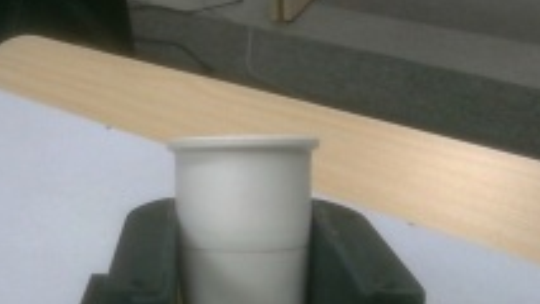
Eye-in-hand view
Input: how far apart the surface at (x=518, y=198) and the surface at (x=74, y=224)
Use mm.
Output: 254 millimetres
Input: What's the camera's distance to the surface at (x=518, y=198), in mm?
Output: 337 millimetres
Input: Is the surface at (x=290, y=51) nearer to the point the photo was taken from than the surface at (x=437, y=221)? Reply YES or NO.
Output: NO
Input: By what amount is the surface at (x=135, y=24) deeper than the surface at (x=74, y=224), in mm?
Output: 1513 millimetres
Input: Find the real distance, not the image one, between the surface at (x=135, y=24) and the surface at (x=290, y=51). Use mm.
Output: 530 millimetres
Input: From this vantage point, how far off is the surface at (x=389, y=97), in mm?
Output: 1517 millimetres
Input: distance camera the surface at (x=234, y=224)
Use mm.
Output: 84 millimetres
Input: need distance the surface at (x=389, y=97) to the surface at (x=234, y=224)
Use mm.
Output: 1474 millimetres
